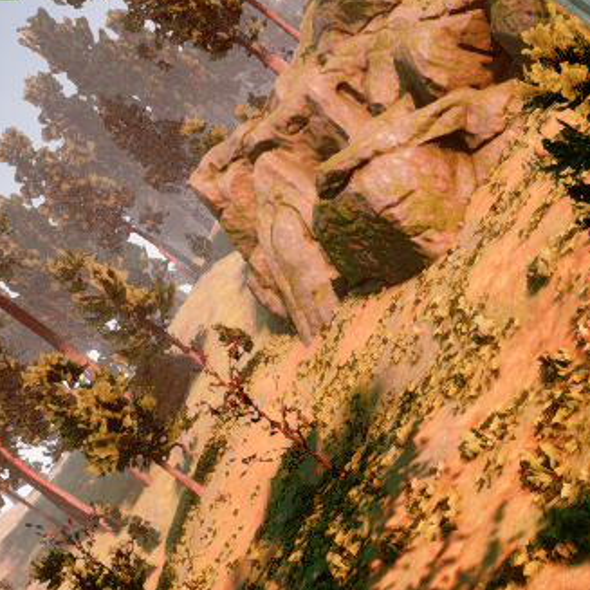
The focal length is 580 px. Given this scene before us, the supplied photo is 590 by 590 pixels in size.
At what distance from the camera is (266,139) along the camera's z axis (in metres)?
34.4

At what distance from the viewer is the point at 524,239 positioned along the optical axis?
45.6 ft

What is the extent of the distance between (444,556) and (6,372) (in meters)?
52.3

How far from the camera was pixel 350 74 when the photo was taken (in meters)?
31.3

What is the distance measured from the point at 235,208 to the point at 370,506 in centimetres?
2570

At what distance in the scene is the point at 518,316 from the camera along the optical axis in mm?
12634

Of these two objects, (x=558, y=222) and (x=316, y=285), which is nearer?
(x=558, y=222)

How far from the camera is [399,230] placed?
20120 millimetres

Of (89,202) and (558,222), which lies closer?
(558,222)

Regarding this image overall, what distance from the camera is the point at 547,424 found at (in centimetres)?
919

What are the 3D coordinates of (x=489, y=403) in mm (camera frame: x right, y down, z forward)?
(4091, 2298, 11923)

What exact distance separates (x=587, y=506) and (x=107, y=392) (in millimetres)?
25919

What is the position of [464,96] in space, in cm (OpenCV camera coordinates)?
(585, -675, 2036)

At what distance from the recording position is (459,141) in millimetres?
20979

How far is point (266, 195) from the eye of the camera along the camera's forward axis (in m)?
32.2

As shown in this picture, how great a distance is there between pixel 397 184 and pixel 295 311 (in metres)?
11.9

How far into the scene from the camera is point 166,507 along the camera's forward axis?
46.2m

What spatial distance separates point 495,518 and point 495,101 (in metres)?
15.4

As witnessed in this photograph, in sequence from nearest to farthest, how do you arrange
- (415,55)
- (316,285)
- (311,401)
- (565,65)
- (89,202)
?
(565,65) < (415,55) < (311,401) < (316,285) < (89,202)

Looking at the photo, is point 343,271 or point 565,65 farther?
point 343,271

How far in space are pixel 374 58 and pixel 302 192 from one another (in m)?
7.54

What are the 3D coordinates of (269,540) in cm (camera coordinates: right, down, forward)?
(-84, 828, 1884)

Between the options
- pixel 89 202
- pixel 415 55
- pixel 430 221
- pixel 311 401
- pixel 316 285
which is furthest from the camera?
pixel 89 202
